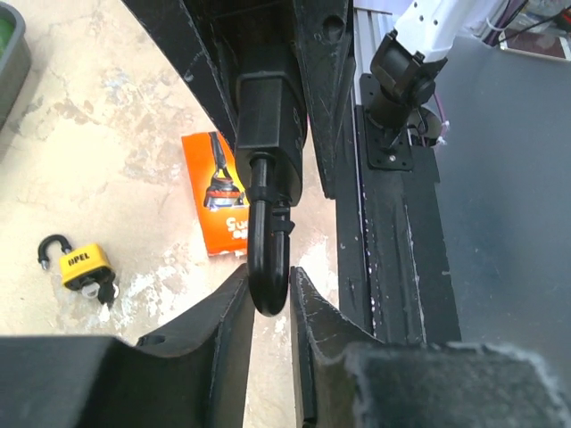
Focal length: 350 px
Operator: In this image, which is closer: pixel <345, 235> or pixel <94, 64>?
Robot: Pixel <345, 235>
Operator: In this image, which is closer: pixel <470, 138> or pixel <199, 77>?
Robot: Pixel <199, 77>
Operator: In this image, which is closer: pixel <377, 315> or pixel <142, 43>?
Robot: Pixel <377, 315>
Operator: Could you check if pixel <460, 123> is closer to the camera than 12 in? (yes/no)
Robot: No
